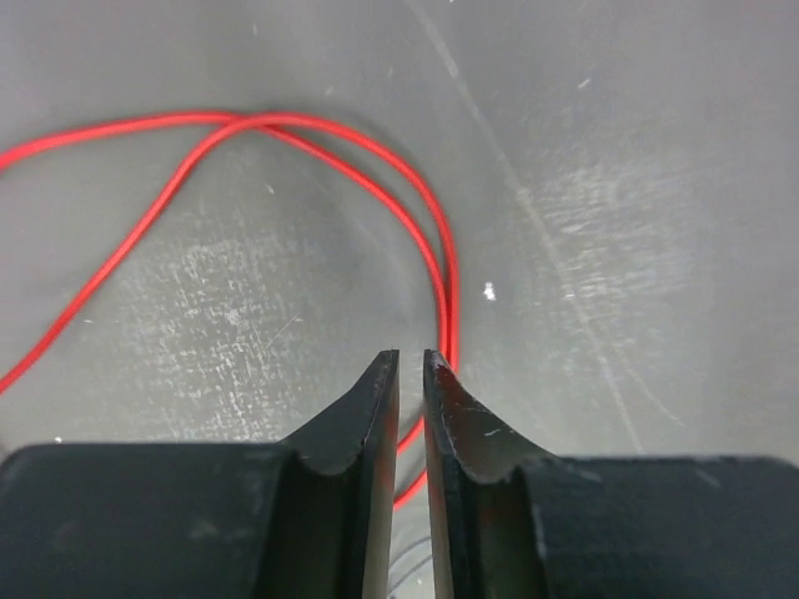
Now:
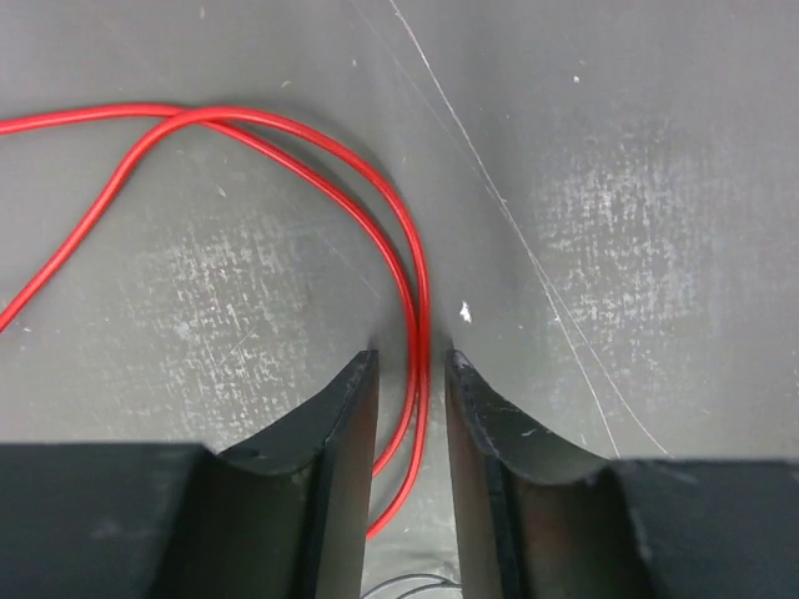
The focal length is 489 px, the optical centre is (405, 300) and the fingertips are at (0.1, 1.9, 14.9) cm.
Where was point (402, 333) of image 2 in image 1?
[433, 313]
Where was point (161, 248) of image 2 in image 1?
[214, 242]
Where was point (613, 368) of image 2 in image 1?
[619, 338]
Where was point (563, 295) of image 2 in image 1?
[575, 273]
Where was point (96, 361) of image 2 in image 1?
[152, 348]
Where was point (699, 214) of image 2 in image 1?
[693, 198]
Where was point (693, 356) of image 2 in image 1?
[689, 325]
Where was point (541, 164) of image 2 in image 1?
[554, 158]
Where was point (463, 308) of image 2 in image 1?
[487, 288]
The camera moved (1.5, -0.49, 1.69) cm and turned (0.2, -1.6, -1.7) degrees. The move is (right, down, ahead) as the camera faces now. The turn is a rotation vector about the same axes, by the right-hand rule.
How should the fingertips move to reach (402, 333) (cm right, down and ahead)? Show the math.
Same point in image 1: (433, 313)
Lens distortion: small
Corrected for the turn = (433, 313) rotated by (-0.2, 1.6, 1.7) degrees = (446, 316)
Parallax in x = 446 - 402 = 44 px
Pixels from centre = 446 - 405 = 41 px
Depth = (focal length * move right - pixels from centre * move ahead) / parallax = (489 * 1.5 - 41 * 1.69) / 44 = (733.5 - 69.29) / 44 = 664.21 / 44 = 15.1 cm
Right of the camera = (x - centre x) * depth / focal length = (402 - 405) * 15.1 / 489 = -0.1 cm
Down from the camera = (y - centre y) * depth / focal length = (333 - 300) * 15.1 / 489 = 1.0 cm
From the fingertips = (right, down, depth) - fingertips = (-0.1, 1.0, 15.1) - (0.1, 1.9, 14.9) = (-0.2, -0.9, 0.2) cm
Is that point where the fingertips would close? maybe
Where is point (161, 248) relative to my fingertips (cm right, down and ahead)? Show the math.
Same point in image 1: (214, 242)
Lens distortion: small
Corrected for the turn = (214, 242) rotated by (-0.2, 1.6, 1.7) degrees = (231, 239)
Parallax in x = 231 - 161 = 70 px
Pixels from centre = 231 - 405 = -174 px
Depth = (focal length * move right - pixels from centre * move ahead) / parallax = (489 * 1.5 - (-174) * 1.69) / 70 = (733.5 - (-294.06)) / 70 = 1027.56 / 70 = 14.7 cm
Right of the camera = (x - centre x) * depth / focal length = (161 - 405) * 14.7 / 489 = -7.3 cm
Down from the camera = (y - centre y) * depth / focal length = (248 - 300) * 14.7 / 489 = -1.6 cm
From the fingertips = (right, down, depth) - fingertips = (-7.3, -1.6, 14.7) - (0.1, 1.9, 14.9) = (-7.4, -3.5, -0.2) cm
Is that point where the fingertips would close? no
